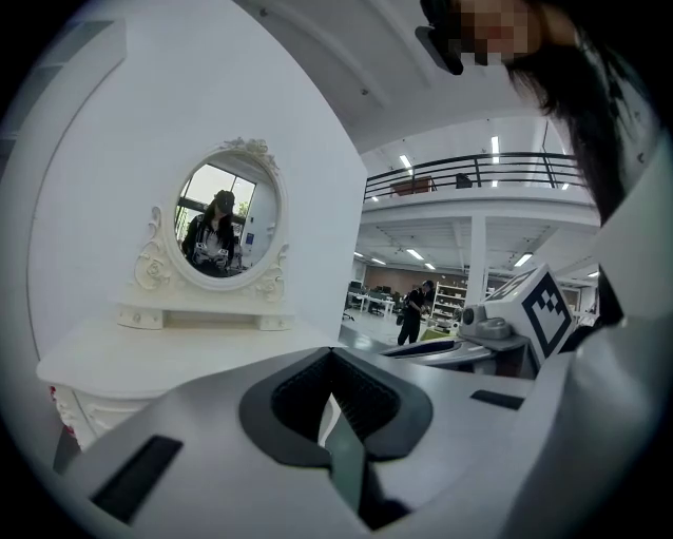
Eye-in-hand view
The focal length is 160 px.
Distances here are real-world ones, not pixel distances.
**Question:** Measure the spot at 253,131 to the spot at 408,215, straight line.
**Answer:** The real-world distance between the spot at 253,131 and the spot at 408,215 is approximately 292.0 cm.

**Question:** The spot at 233,354 and the spot at 473,183: distance?
**Answer:** In the real scene, the spot at 233,354 and the spot at 473,183 are separated by 421.7 cm, point to point.

**Question:** Which is nearer to the camera, would you say: the spot at 233,354 or the spot at 238,191?
**Answer:** For the spot at 233,354 versus the spot at 238,191, closer to the camera is the spot at 233,354.

**Question:** How far is the spot at 473,183 from where the picture was taken?
**Answer:** The spot at 473,183 lies at roughly 241.3 cm from the camera.

**Question:** Range to the spot at 408,215?
**Answer:** The distance between the lens and the spot at 408,215 is 282.6 cm.

**Question:** the depth at the spot at 200,300?
**Answer:** From the viewpoint of this photo, the spot at 200,300 is 51.9 cm away.

